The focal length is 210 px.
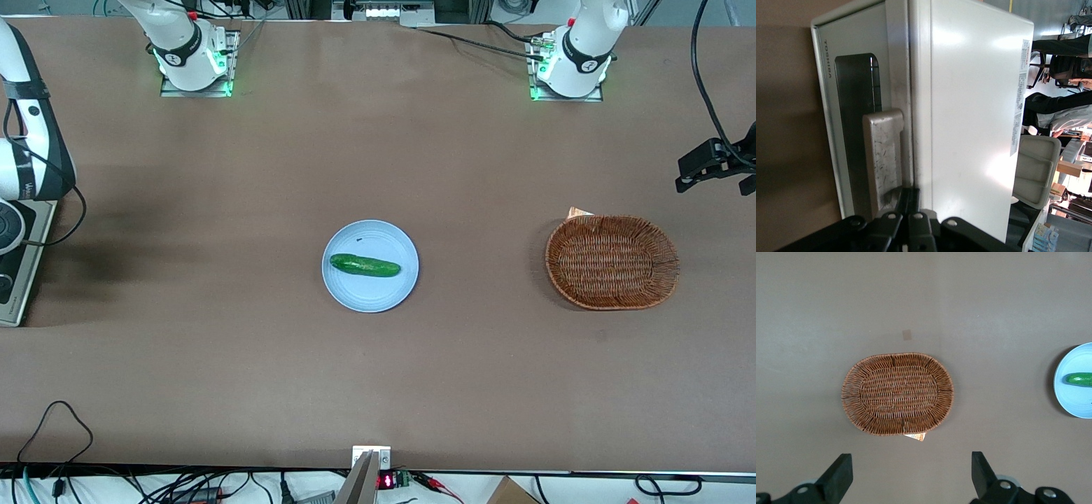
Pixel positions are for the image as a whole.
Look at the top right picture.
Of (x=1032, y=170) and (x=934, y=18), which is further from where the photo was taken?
(x=1032, y=170)

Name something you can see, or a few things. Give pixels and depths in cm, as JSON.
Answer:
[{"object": "handle", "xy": [884, 152], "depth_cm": 14.3}, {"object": "oven door", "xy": [854, 126], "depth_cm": 21.9}]

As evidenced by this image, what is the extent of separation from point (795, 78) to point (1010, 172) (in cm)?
31.5

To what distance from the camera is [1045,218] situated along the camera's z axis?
6.544 ft

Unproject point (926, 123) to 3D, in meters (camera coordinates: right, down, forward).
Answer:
(0.002, -0.002, 0.146)

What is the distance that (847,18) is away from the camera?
180 mm

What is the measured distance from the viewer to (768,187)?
261mm

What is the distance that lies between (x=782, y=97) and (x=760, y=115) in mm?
32

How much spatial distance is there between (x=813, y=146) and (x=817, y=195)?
0.256 feet

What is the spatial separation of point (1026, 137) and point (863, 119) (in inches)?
54.12

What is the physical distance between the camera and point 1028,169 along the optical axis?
1244 millimetres

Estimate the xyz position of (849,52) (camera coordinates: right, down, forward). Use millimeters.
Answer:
(-71, -69, 192)

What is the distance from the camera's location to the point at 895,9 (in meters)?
0.131

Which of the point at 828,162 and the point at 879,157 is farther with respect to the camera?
the point at 828,162

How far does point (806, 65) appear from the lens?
0.267 meters

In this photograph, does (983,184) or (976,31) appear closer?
(976,31)

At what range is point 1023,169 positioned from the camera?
127.7cm

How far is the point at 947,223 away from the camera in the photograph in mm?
101
